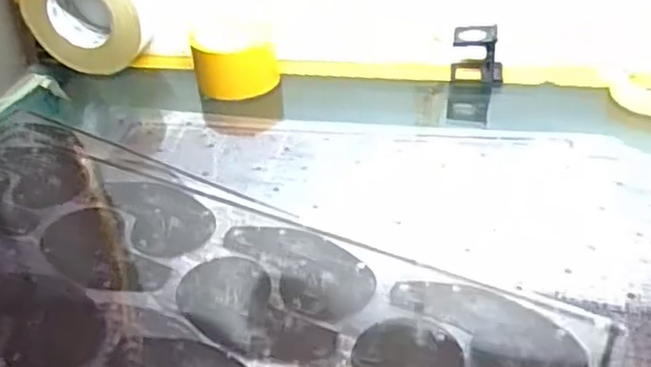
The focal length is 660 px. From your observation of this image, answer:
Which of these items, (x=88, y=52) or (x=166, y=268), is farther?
(x=88, y=52)

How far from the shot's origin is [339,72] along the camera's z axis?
2.537 feet

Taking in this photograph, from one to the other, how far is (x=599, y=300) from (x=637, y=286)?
0.107ft

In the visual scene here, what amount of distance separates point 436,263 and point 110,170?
31.8 cm

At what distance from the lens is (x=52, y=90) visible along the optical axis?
2.657 ft

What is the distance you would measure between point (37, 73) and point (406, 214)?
518mm

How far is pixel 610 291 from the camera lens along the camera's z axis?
1.532ft

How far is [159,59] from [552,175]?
1.615 ft

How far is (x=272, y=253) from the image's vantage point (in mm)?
509

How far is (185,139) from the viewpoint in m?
0.656

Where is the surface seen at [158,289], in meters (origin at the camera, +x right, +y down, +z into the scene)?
(-0.125, 0.080, 0.485)

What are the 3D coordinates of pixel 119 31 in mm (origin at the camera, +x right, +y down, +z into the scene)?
(-233, -171, 752)

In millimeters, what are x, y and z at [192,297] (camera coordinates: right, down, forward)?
(-98, 84, 475)

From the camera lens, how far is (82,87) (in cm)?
82.8

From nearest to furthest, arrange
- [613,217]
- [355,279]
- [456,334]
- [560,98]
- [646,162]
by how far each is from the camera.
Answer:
[456,334] → [355,279] → [613,217] → [646,162] → [560,98]

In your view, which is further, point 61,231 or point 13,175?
point 13,175

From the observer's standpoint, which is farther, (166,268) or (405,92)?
(405,92)

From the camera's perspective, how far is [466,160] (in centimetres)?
60.6

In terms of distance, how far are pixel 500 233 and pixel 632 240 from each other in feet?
0.318

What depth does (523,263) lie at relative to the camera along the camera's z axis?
493 mm

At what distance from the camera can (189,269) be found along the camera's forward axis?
49.9cm

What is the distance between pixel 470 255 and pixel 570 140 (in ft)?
0.631

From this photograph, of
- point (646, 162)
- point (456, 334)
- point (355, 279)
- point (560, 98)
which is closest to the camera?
point (456, 334)
